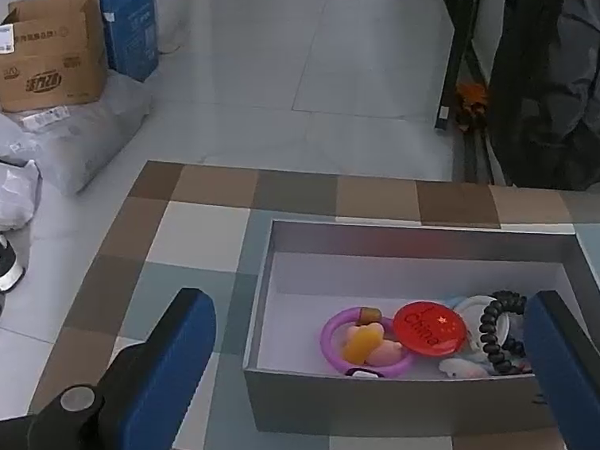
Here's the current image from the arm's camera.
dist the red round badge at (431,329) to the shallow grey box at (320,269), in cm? approx. 7.3 cm
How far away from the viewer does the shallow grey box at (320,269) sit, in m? approx. 0.282 m
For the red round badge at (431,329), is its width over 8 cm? no
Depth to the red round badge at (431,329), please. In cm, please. approx. 26.0 cm
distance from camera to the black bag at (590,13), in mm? approx. 463 mm
